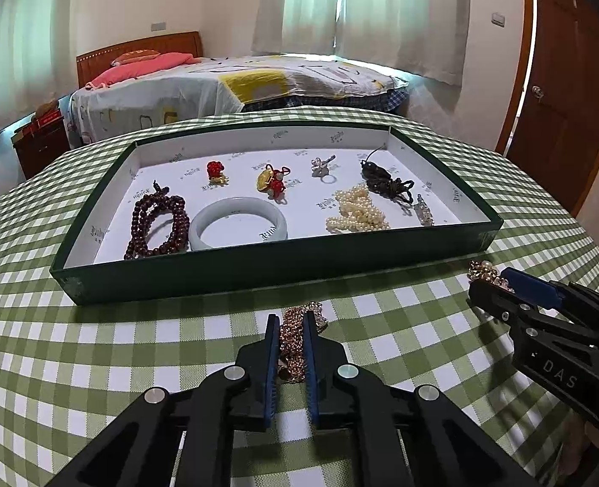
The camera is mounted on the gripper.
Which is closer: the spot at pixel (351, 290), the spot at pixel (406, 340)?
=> spot at pixel (406, 340)
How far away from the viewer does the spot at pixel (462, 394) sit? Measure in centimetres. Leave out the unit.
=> 10.2
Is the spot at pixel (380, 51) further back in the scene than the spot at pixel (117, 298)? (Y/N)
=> Y
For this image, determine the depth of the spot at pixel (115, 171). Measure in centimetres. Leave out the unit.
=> 20.1
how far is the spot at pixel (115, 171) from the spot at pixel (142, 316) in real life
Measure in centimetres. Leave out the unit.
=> 16.1
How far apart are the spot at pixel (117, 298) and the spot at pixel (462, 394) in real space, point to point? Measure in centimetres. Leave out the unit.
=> 20.6
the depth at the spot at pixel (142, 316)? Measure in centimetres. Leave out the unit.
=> 12.7
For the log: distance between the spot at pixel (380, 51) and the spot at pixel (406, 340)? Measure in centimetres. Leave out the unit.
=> 178.7
